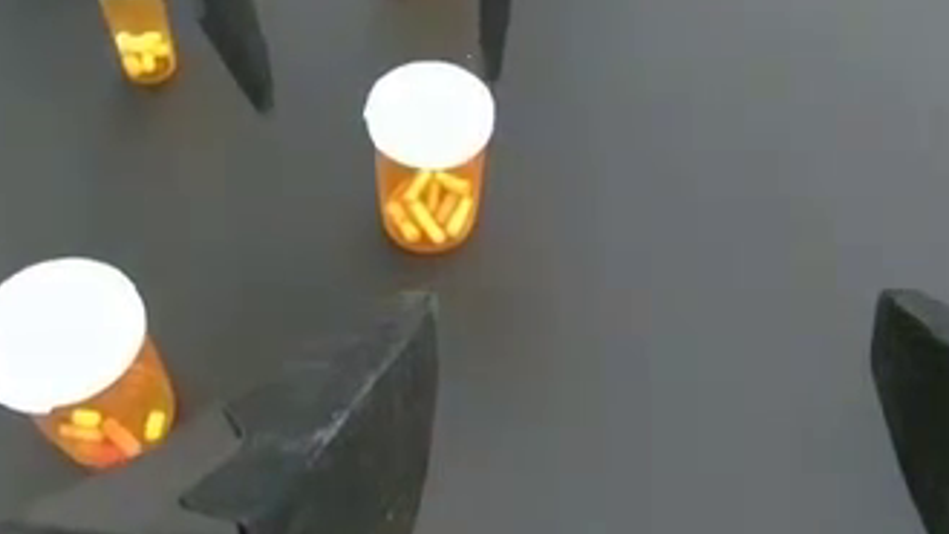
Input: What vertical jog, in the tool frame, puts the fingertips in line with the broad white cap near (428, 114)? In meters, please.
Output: 0.043 down
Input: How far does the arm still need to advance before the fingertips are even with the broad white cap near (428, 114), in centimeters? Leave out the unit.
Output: 22.0
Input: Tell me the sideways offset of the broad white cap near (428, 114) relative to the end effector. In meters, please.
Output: 0.059 left
